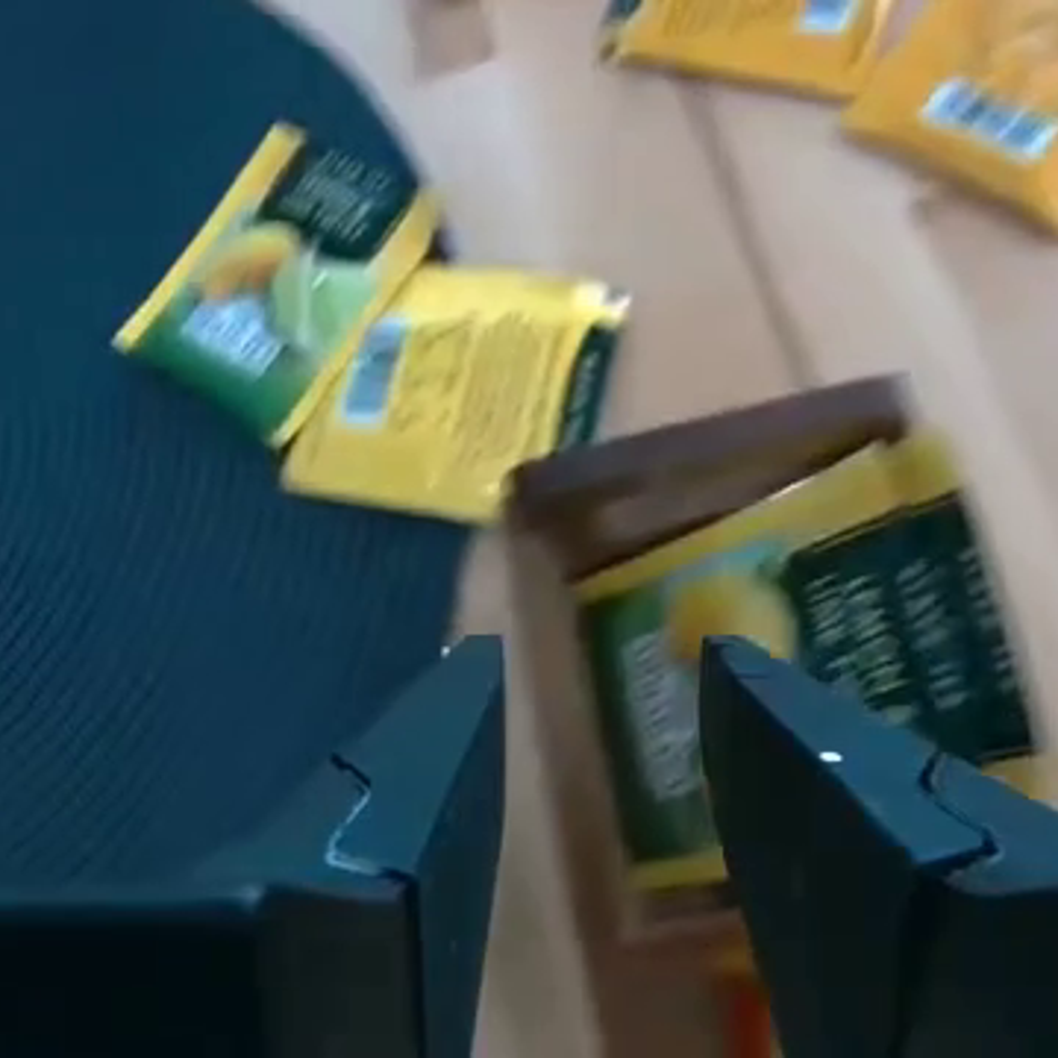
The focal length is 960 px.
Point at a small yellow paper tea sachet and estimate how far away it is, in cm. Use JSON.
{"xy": [471, 383], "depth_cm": 23.3}
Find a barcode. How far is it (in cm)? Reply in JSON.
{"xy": [962, 113], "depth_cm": 23.6}
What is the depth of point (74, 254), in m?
0.274
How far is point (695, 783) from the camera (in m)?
0.175
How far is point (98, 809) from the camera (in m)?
0.224
